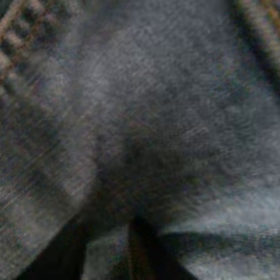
From the fingertips, how far forward (along the gripper axis) is the denim @ x=171, y=117 in centimeters?
0.6 cm.
Using the camera on my hand, how far up or down is the denim @ x=171, y=117 from where I point in centimeters?
4.3 cm up.
sideways offset the denim @ x=171, y=117 vs gripper
In centimeters, please.
2.2 cm right.
